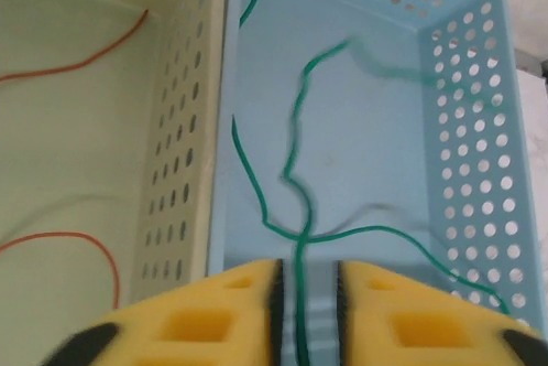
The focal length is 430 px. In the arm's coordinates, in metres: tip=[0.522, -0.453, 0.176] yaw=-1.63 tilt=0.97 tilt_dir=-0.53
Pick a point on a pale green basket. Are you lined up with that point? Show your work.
Pale green basket: at (183, 106)
Spot straight below the gripper: (147, 284)
Offset right in the image ≈ -0.006 m (measured parallel to the ground, though from here the point appears right of the landing spot)
Offset up in the image ≈ 0.078 m
Image right, in the arm's axes = (cos(yaw), sin(yaw)) = (cos(-1.63), sin(-1.63)) = (-0.059, -0.998)
Image up, in the arm's axes = (-sin(yaw), cos(yaw)) = (0.998, -0.059)
Move = offset right · image right + offset up · image up = -0.006 · (-0.059, -0.998) + 0.078 · (0.998, -0.059) = (0.078, 0.001) m
Target = tip + move = (0.522, -0.453) + (0.078, 0.001) = (0.600, -0.452) m
Length of the move = √(0.078² + 0.001²) = 0.078 m
Lined up (within 0.02 m)? 0.078 ≥ 0.02, so no
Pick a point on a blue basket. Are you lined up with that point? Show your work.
Blue basket: at (472, 106)
Spot straight below the gripper: (147, 284)
Offset right in the image ≈ 0.204 m
Offset up in the image ≈ 0.128 m
Image right, in the arm's axes = (cos(yaw), sin(yaw)) = (cos(-1.63), sin(-1.63)) = (-0.059, -0.998)
Image up, in the arm's axes = (-sin(yaw), cos(yaw)) = (0.998, -0.059)
Move = offset right · image right + offset up · image up = 0.204 · (-0.059, -0.998) + 0.128 · (0.998, -0.059) = (0.116, -0.211) m
Target = tip + move = (0.522, -0.453) + (0.116, -0.211) = (0.638, -0.664) m
Length of the move = √(0.116² + (-0.211)²) = 0.241 m
Lined up (within 0.02 m)? 0.241 ≥ 0.02, so no
